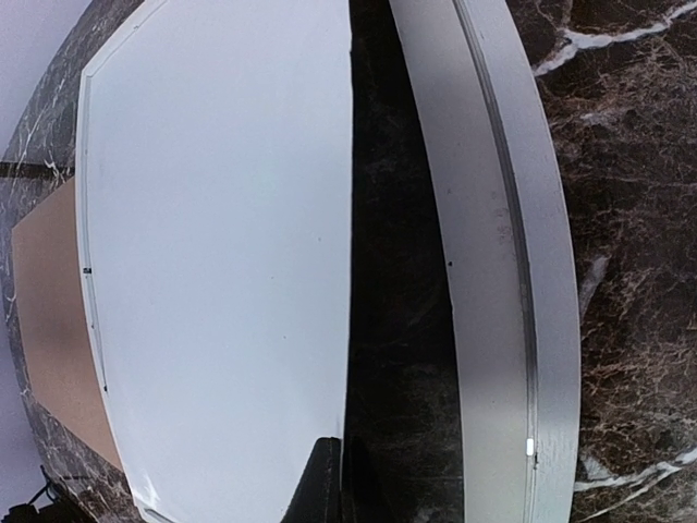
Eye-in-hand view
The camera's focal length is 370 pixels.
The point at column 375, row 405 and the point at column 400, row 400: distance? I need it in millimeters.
12 mm.

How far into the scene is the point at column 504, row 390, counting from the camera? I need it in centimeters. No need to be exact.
12 cm.

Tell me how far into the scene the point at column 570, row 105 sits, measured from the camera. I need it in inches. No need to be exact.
4 in.

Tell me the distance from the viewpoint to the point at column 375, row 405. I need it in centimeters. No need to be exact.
15 cm.

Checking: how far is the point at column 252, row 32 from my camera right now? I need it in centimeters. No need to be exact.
17 cm.

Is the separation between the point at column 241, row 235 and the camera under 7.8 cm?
No.

